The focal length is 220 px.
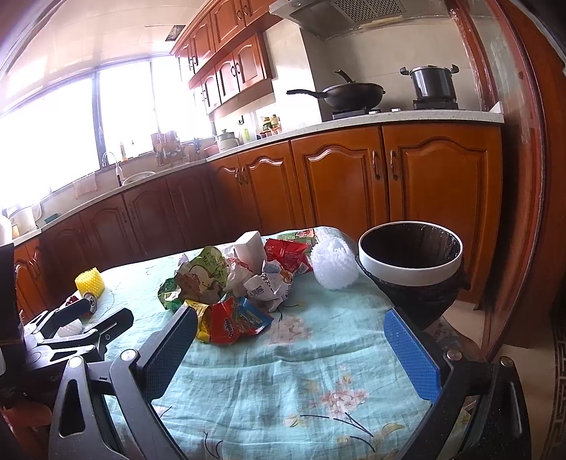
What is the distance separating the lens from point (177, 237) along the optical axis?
151.3 cm

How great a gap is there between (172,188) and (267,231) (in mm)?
766

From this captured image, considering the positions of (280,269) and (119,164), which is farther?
(119,164)

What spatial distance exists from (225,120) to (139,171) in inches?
40.45

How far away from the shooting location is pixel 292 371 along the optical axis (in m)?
0.19

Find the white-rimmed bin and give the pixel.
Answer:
(411,263)

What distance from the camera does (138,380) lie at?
5.4 centimetres

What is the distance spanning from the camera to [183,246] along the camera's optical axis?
5.076ft

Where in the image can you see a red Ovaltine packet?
[241, 319]

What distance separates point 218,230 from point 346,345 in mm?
1639

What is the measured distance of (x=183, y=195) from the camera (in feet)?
4.93

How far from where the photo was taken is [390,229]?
0.43 m

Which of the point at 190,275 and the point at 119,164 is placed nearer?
the point at 190,275

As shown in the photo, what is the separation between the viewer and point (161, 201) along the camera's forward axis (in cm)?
140.3

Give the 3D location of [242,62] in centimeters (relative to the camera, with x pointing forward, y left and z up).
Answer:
(127.5, 30.3, 123.3)

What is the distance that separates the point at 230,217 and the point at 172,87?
1594mm

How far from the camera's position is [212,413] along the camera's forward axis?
0.499 feet

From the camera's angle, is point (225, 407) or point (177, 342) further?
point (225, 407)

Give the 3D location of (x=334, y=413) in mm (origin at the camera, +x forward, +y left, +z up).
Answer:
(140, -43, -157)
